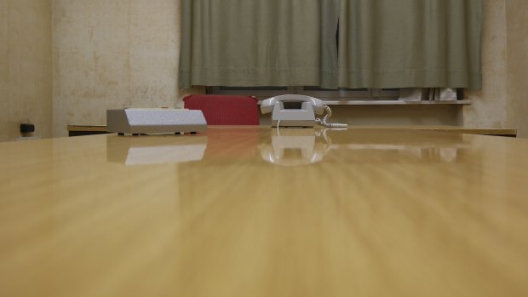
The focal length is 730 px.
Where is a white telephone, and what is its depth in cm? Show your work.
Pixel: (297, 113)
Opposite edges: (261, 106), (347, 125)
Size in the image = √((347 − 261)² + (125 − 106)²) = 88 px
Physical size ≈ 31.0 cm
Distance from the camera = focal length × physical size / size in the image = 730 × 31.0 / 88 = 257.2 cm
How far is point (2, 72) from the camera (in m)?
3.650
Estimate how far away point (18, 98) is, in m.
3.819
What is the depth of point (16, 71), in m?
3.796
